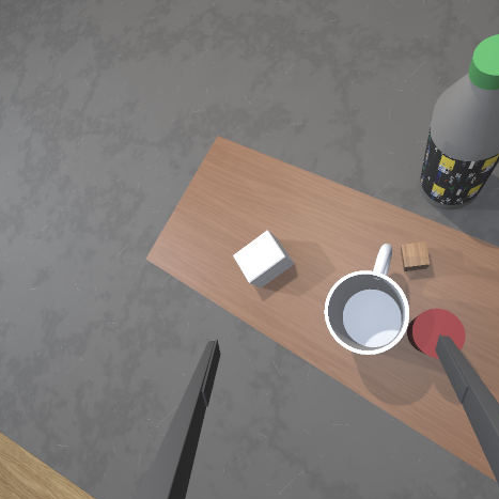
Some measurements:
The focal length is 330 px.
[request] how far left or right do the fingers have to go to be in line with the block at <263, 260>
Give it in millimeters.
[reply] 47 to the left
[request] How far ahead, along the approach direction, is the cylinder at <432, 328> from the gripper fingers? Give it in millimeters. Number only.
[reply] 107
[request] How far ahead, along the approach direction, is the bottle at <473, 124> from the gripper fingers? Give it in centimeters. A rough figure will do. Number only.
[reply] 16
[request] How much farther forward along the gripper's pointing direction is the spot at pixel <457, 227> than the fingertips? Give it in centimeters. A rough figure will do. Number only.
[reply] 24
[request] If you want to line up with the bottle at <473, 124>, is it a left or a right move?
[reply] right
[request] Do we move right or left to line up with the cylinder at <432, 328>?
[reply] right
